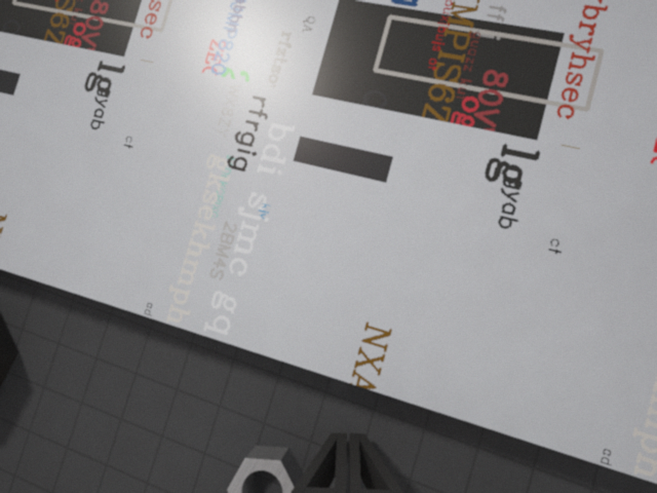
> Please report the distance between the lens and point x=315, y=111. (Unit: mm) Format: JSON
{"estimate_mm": 97}
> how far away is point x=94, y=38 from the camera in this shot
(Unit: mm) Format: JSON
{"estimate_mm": 109}
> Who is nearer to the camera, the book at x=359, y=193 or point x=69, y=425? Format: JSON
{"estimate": "book at x=359, y=193"}
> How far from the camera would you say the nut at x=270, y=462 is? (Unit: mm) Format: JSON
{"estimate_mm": 101}
